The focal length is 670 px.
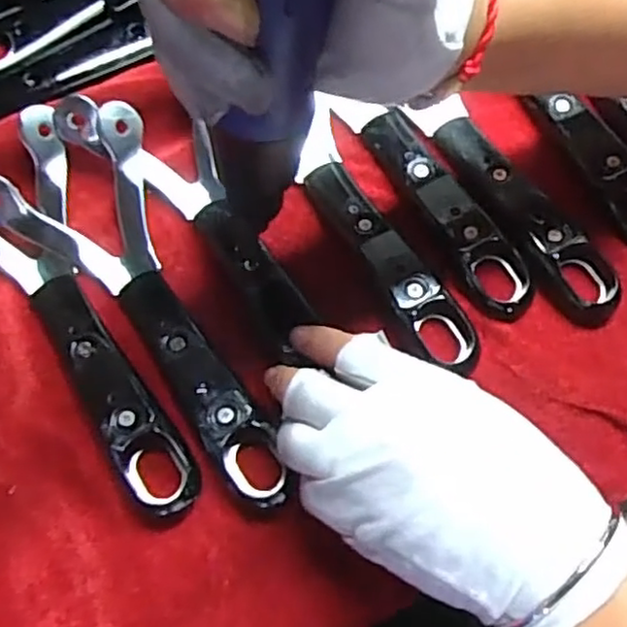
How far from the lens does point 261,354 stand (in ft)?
1.00

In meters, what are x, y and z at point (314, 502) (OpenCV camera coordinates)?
(0.001, 0.069, 0.243)

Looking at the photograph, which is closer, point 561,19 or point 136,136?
point 561,19

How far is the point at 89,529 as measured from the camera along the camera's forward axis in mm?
281

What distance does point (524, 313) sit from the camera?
1.045 ft

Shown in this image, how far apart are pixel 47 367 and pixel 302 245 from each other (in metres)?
0.13

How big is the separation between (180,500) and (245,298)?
0.10 metres

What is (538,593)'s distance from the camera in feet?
0.70

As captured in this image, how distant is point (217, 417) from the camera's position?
287mm

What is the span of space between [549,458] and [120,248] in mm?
219

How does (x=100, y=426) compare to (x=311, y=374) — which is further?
(x=100, y=426)

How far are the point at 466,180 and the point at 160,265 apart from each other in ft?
0.52

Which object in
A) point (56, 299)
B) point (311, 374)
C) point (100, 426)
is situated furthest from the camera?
point (56, 299)

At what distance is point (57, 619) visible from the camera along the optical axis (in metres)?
0.27

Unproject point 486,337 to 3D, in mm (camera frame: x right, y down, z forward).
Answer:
(82, 11, 316)

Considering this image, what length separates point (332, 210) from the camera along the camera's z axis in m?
0.34

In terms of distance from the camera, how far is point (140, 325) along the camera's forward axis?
1.036 ft

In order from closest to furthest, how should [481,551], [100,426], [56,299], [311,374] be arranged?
1. [481,551]
2. [311,374]
3. [100,426]
4. [56,299]

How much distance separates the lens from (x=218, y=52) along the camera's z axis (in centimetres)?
18.7

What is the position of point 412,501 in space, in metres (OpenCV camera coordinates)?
(0.033, 0.062, 0.222)

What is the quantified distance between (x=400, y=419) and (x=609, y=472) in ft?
0.40

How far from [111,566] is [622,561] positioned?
19.6cm

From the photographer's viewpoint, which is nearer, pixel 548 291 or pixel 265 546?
pixel 265 546
